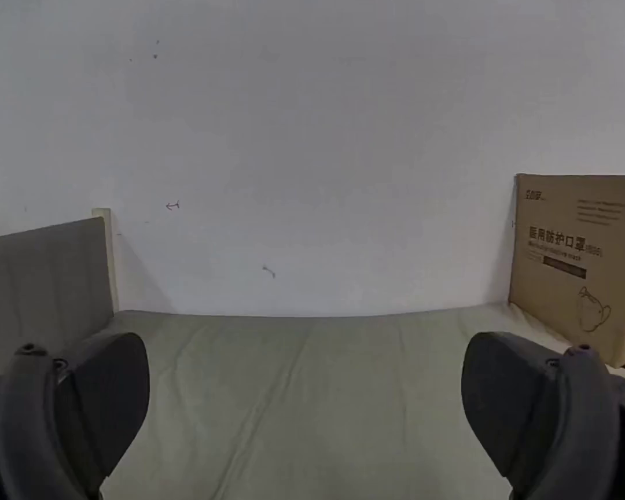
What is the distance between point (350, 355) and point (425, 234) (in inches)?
20.03

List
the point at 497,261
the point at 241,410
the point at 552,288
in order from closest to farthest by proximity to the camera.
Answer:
the point at 241,410
the point at 552,288
the point at 497,261

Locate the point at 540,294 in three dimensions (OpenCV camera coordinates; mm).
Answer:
(802, 190, 993)

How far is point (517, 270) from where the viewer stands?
1141mm

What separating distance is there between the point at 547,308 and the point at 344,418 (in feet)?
2.667

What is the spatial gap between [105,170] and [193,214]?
1.308ft

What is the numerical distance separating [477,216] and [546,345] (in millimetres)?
530

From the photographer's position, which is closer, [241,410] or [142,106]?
[241,410]

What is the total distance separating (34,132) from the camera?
99.6 centimetres

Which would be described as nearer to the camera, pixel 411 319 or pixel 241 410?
pixel 241 410

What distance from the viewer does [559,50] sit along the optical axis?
38.34 inches

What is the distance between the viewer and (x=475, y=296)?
118.9 cm

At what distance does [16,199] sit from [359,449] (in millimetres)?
1567

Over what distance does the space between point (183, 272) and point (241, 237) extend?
256mm

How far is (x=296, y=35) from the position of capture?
0.964 metres

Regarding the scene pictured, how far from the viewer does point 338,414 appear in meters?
0.645

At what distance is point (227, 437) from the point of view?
1.844 ft

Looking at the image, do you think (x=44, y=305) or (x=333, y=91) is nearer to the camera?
(x=44, y=305)

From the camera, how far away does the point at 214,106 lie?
3.319 feet

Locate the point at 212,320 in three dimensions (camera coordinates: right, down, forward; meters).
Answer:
(-0.344, 0.256, 1.110)

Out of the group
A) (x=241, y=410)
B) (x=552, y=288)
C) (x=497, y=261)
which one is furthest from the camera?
(x=497, y=261)

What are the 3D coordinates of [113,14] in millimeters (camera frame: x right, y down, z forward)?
(-806, -898, 909)

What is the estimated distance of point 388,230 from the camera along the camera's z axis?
1.120 m
